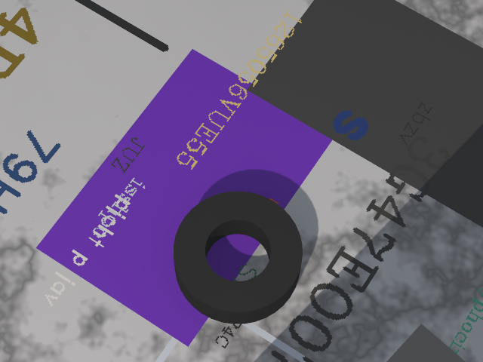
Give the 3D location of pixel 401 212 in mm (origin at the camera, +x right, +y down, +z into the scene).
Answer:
(82, 16, 584)

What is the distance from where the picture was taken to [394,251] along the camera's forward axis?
575mm

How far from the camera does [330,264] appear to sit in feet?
1.874

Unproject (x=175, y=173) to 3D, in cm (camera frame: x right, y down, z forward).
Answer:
(-3.4, -0.4, 59.0)

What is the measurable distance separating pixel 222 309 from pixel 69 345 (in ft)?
0.254

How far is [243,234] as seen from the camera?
1.890ft

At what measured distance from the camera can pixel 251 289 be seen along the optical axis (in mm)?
545

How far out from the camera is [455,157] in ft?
1.958

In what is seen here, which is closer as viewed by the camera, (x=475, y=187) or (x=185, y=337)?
(x=185, y=337)

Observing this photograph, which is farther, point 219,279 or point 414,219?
point 414,219

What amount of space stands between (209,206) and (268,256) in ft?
0.131

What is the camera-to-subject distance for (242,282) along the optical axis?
0.546 m

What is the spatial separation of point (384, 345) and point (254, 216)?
89mm

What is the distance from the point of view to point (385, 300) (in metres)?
0.564

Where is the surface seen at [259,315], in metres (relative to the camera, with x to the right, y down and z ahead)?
(0.009, 0.065, 0.551)

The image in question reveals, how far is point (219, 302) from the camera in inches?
21.34

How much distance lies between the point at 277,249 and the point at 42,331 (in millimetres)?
121

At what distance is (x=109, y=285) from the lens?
1.852ft

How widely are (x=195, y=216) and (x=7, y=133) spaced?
11.5cm

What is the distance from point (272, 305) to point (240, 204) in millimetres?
53
